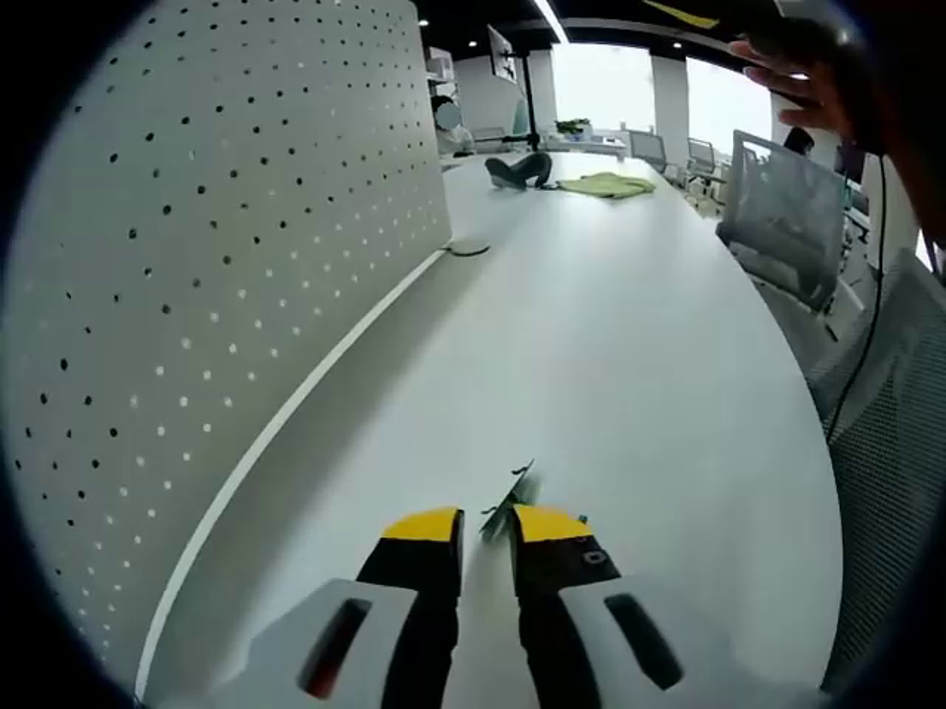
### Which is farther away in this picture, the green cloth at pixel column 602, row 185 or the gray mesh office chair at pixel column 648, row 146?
The gray mesh office chair.

